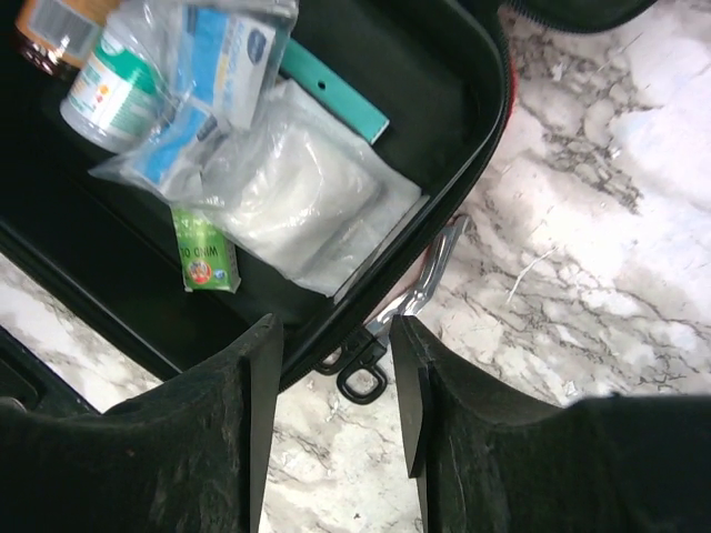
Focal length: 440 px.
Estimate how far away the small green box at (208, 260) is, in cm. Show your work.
Actual size ≈ 4.5 cm
Edges: (201, 217), (213, 289)
Size in pixels = sqrt((213 - 201)^2 + (289 - 217)^2) = 73 px
Distance from the camera = focal length * actual size / size in pixels = 440 * 4.5 / 73 = 27.1 cm
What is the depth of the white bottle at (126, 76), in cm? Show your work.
Actual size ≈ 7.1 cm
Edges: (92, 141), (153, 26)
Size in pixels = sqrt((153 - 92)^2 + (141 - 26)^2) = 130 px
Distance from the camera = focal length * actual size / size in pixels = 440 * 7.1 / 130 = 24.0 cm
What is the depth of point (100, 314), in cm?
22.8
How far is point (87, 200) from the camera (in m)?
0.287
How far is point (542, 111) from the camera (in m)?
0.246
